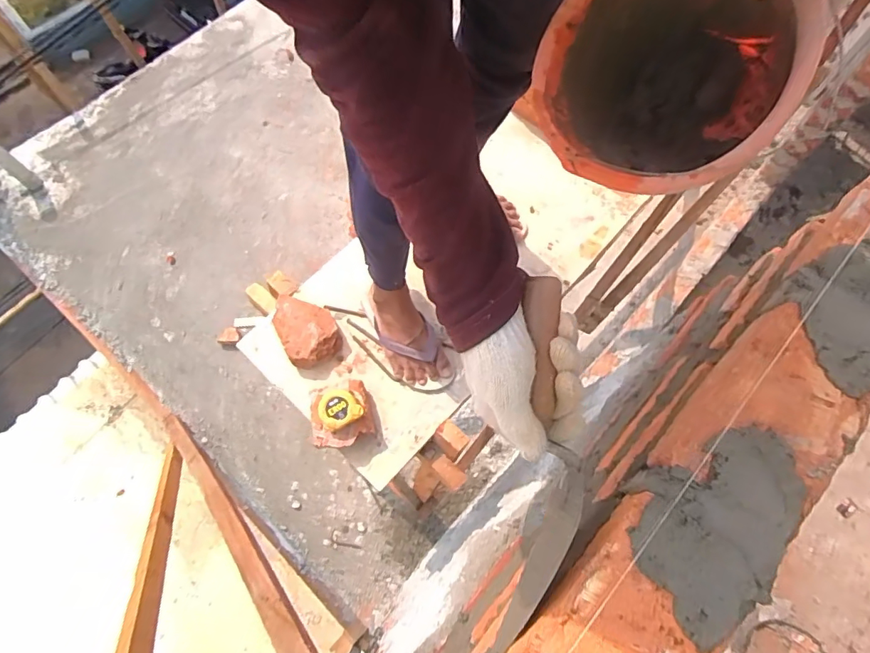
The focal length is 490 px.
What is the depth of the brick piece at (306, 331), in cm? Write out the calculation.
Opposite edges: (282, 295), (317, 365)
Real size: about 15.1 cm
Apparent size = sqrt((317 - 282)^2 + (365 - 295)^2) = 78 px
Depth = focal length * real size / apparent size = 490 * 15.1 / 78 = 94.9 cm
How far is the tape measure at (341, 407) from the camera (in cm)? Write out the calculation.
Opposite edges: (317, 409), (365, 409)
Real size: about 8.3 cm
Apparent size = 365 - 317 = 48 px
Depth = focal length * real size / apparent size = 490 * 8.3 / 48 = 84.7 cm
